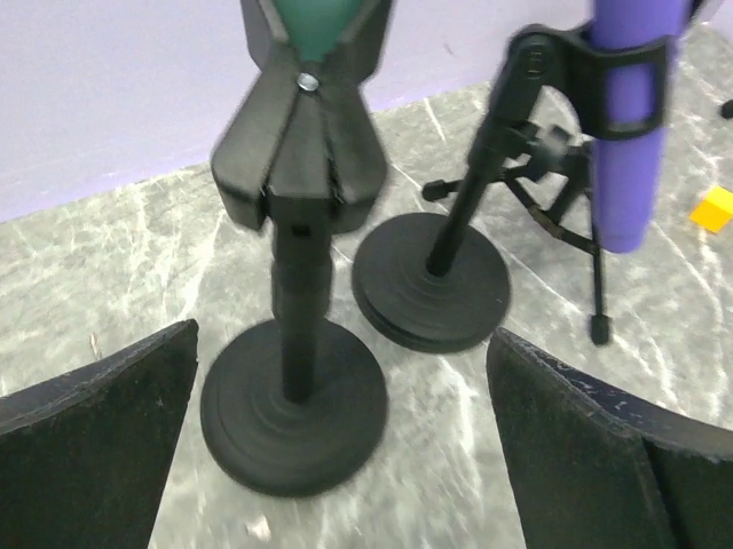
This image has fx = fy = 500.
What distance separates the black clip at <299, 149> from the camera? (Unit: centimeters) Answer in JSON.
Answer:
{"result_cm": 11.0}
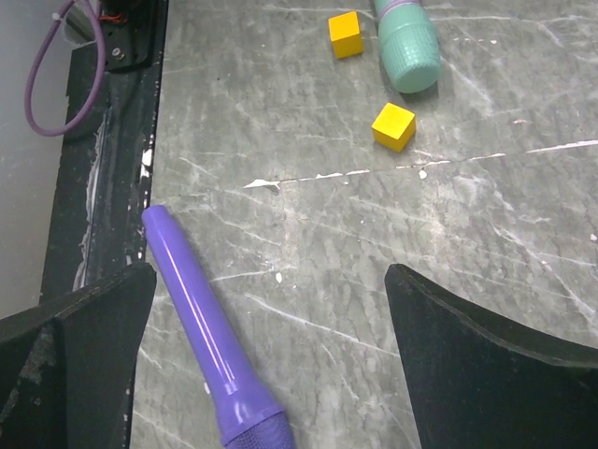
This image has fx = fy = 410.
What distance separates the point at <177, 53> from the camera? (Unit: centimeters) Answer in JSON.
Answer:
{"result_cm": 43.5}
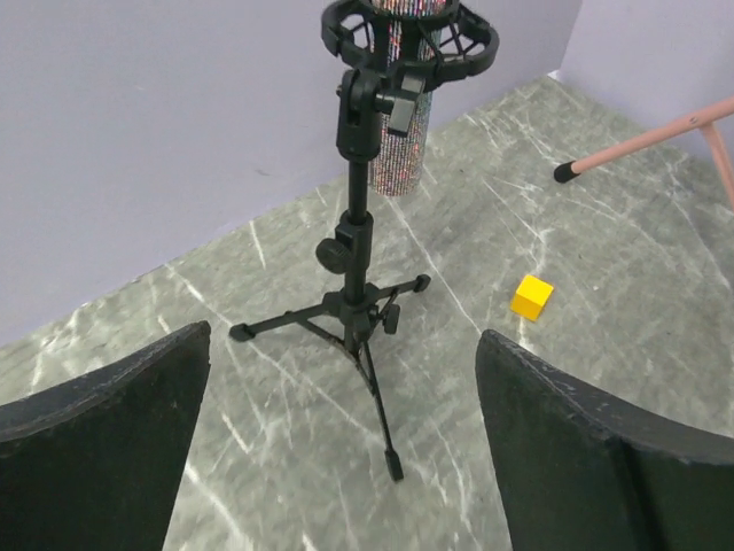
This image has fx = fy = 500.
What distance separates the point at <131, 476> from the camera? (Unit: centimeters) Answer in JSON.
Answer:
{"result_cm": 9.9}
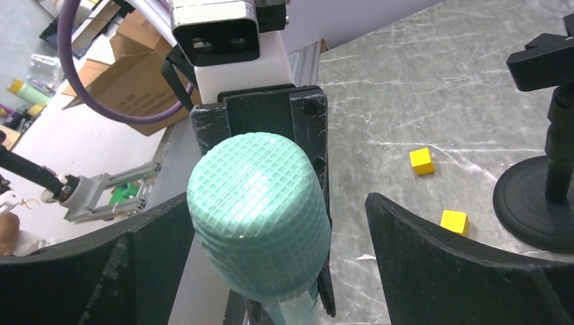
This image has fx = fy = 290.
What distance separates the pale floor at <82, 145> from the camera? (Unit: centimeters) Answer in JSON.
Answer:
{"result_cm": 180.7}
